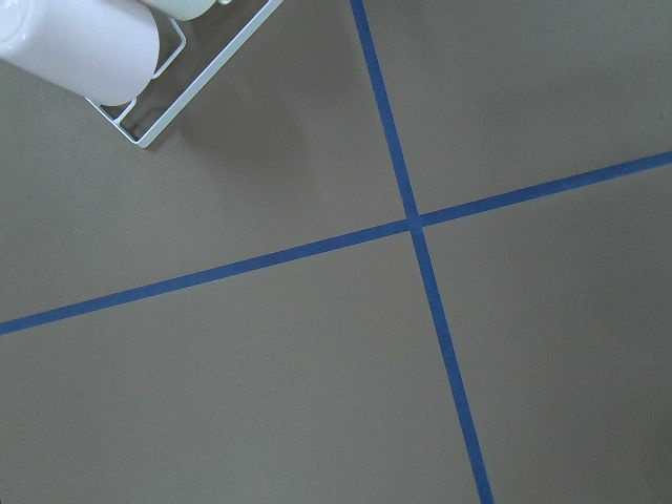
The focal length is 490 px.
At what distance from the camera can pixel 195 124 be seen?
0.415 metres

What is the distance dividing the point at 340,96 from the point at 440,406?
26.3 cm

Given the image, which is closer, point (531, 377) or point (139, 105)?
point (531, 377)

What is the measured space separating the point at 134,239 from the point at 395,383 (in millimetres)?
248

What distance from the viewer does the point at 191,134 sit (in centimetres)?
41.5

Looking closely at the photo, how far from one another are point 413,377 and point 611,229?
192mm

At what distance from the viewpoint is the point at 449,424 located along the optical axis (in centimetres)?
38.3

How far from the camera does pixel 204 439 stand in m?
0.402

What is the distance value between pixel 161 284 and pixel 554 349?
32.2cm

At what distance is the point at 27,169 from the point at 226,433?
288mm

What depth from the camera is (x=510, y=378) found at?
0.380 metres

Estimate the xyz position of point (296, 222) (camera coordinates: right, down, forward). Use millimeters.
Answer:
(-33, -27, 402)

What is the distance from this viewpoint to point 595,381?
0.373m

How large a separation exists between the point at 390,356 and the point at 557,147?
0.692 feet

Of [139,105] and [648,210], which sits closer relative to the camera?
[648,210]

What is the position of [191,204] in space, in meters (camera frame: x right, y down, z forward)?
(-0.122, -0.043, 0.412)

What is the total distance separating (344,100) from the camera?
0.403 m

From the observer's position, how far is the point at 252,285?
1.324 ft

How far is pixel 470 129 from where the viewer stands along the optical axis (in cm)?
39.1

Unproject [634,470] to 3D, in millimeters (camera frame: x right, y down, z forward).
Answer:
(226, 164, 368)
